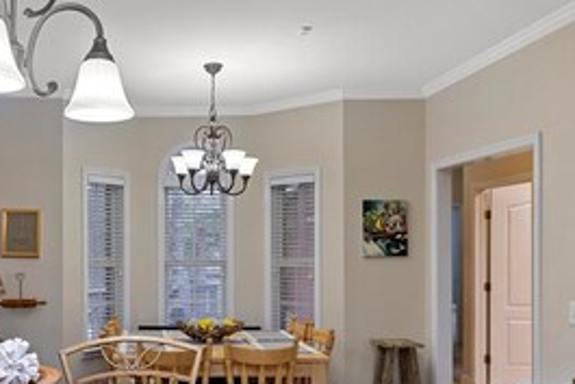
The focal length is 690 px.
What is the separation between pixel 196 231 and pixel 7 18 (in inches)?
183

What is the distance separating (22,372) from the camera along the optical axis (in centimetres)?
129

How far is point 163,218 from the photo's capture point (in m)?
6.06

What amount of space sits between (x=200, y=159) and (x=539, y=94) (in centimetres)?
209

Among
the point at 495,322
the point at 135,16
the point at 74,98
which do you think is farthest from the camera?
the point at 495,322

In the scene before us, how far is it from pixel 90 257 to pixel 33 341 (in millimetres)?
867

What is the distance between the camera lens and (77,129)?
18.2 ft

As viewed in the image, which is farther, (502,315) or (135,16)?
(502,315)

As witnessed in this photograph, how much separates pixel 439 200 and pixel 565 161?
1.59 metres

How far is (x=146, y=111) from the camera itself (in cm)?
602

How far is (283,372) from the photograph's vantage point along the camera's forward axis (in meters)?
4.25

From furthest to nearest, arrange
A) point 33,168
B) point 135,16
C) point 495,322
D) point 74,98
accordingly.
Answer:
point 495,322 → point 33,168 → point 135,16 → point 74,98

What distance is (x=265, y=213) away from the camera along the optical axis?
616 cm

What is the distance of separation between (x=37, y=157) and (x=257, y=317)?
7.76ft

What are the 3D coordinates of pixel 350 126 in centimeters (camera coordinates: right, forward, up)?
(44, 567, 50)

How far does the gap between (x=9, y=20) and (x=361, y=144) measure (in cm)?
432

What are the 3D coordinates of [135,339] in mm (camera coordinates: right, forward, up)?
(-483, 2124, -469)

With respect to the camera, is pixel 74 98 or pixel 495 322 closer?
pixel 74 98

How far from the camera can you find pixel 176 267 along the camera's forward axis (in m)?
6.09

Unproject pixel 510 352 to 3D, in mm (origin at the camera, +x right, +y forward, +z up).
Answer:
(2156, 7471, -1631)

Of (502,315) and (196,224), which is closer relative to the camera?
(196,224)

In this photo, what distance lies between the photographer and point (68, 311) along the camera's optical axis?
5.30 m

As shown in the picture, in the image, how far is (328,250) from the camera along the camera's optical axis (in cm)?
573
